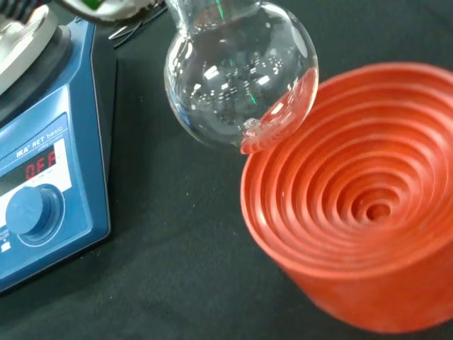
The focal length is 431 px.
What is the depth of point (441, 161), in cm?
16.1
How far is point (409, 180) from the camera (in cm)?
17.3
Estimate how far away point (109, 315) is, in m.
0.24
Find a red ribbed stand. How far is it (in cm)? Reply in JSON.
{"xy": [361, 234], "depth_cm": 16.7}
